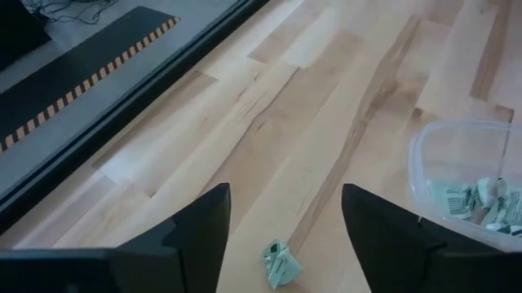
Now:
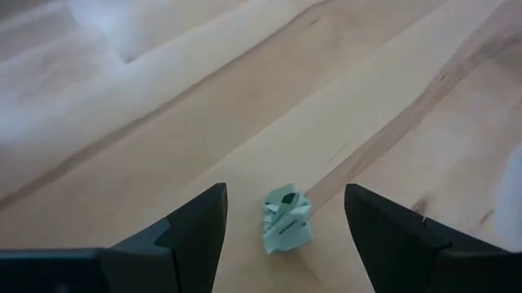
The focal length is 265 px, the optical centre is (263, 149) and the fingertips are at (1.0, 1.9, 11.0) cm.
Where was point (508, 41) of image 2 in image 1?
[387, 92]
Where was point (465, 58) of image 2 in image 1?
[363, 114]
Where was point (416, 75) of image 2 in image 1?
[336, 136]
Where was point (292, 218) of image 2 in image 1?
[280, 259]
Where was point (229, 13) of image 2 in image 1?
[205, 139]
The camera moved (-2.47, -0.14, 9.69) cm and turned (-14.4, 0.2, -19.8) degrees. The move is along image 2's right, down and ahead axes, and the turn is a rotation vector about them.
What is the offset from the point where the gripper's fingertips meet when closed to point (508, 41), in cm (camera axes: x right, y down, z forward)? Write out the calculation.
In image 1: (387, 92)
Lens distortion: small
With the camera's turn undone = (387, 92) rotated by (14.4, -0.2, 19.8) degrees = (419, 69)
Parallax in x = 419 − 508 = -89 px
Pixels from centre = 419 − 263 = 156 px
Depth = (focal length × move right − pixels from centre × move ahead) ÷ parallax = (265 × (-2.47) − 156 × 9.69) ÷ (-89) = (-654.55 − 1511.64) ÷ (-89) = -2166.19 ÷ (-89) = 24.3 cm
Right of the camera ≈ 22.8 cm
Down from the camera ≈ -10.0 cm
Offset = (right, down, depth) − fingertips = (22.8, -10.0, 24.3) − (1.0, 1.9, 11.0) = (21.8, -11.9, 13.3) cm
Would the fingertips close on that exact spot? no
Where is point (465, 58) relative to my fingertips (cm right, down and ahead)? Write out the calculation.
In image 1: (363, 114)
Lens distortion: small
With the camera's turn undone = (363, 114) rotated by (14.4, -0.2, 19.8) degrees = (385, 83)
Parallax in x = 385 − 465 = -80 px
Pixels from centre = 385 − 263 = 122 px
Depth = (focal length × move right − pixels from centre × move ahead) ÷ parallax = (265 × (-2.47) − 122 × 9.69) ÷ (-80) = (-654.55 − 1182.18) ÷ (-80) = -1836.73 ÷ (-80) = 23.0 cm
Right of the camera ≈ 17.8 cm
Down from the camera ≈ -8.0 cm
Offset = (right, down, depth) − fingertips = (17.8, -8.0, 23.0) − (1.0, 1.9, 11.0) = (16.8, -9.9, 12.0) cm
Would the fingertips close on that exact spot? no
